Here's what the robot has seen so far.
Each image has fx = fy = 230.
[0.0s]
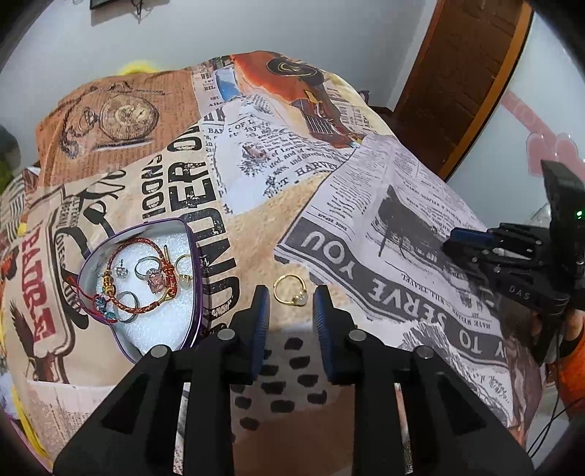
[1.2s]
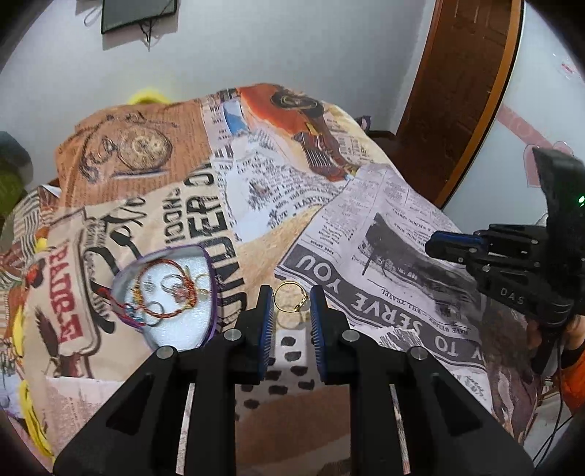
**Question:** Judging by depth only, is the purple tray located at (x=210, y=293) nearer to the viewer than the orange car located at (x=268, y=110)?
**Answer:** Yes

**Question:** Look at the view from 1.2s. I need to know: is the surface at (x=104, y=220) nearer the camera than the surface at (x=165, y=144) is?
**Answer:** Yes

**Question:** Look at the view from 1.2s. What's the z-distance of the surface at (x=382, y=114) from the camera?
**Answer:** Approx. 1757 mm

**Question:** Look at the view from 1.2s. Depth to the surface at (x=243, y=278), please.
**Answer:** Approx. 202 mm

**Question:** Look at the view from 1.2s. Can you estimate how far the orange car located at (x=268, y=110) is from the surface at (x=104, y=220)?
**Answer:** Approx. 494 mm

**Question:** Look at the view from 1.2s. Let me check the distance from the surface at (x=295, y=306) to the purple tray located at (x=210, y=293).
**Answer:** Approx. 64 mm

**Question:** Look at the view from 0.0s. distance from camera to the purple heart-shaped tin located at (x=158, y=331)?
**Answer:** Approx. 110 mm

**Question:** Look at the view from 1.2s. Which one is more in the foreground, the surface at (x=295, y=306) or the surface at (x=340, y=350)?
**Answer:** The surface at (x=340, y=350)

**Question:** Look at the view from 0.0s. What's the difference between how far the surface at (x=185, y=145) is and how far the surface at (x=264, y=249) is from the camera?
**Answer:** Approx. 62 mm

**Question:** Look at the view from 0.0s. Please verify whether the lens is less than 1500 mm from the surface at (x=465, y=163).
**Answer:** Yes

